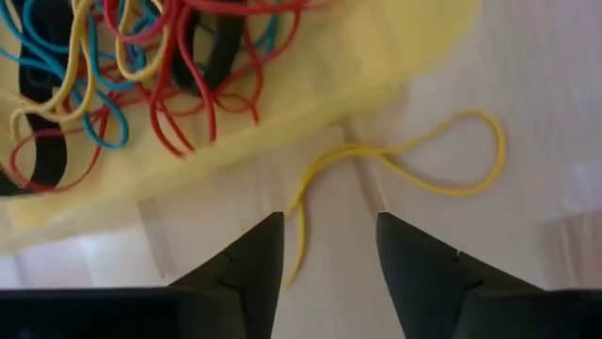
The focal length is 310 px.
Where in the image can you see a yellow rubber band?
(442, 161)

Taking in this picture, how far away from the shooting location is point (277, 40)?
5.61 inches

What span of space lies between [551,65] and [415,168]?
66 millimetres

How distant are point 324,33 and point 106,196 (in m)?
0.145

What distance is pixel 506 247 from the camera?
12.5cm

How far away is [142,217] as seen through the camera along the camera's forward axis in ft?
0.538

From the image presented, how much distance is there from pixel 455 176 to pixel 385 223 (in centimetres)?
5.2

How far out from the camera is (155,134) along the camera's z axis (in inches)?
5.74

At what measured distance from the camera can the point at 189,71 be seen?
131 millimetres

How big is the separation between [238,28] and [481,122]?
0.369 ft

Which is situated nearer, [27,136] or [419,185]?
[419,185]

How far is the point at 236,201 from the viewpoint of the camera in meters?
0.151

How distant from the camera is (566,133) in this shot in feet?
0.390

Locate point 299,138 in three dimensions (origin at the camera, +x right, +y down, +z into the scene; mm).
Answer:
(-2, -16, 143)

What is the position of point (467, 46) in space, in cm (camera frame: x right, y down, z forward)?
(6.9, -5.3, 12.6)

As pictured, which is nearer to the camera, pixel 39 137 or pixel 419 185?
pixel 419 185

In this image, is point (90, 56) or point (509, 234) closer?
point (509, 234)

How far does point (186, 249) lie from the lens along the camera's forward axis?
15.9cm
